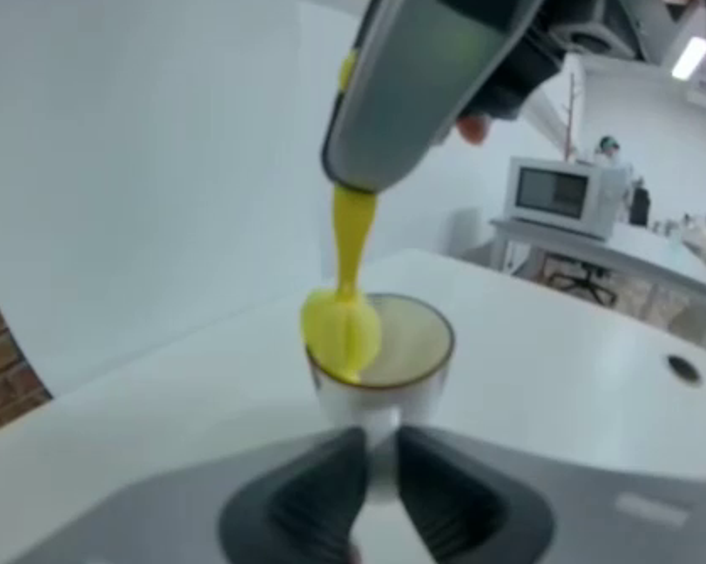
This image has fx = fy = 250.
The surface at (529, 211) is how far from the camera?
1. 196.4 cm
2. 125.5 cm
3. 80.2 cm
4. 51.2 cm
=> 3
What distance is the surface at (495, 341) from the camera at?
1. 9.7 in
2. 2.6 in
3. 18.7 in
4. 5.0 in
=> 1
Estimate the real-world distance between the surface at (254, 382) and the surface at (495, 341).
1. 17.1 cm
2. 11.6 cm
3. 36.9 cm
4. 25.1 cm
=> 4
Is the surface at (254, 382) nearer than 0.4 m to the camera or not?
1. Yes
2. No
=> 1
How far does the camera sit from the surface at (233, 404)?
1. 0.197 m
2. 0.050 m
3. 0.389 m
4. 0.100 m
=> 1
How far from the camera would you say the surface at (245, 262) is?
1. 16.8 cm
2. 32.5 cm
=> 2
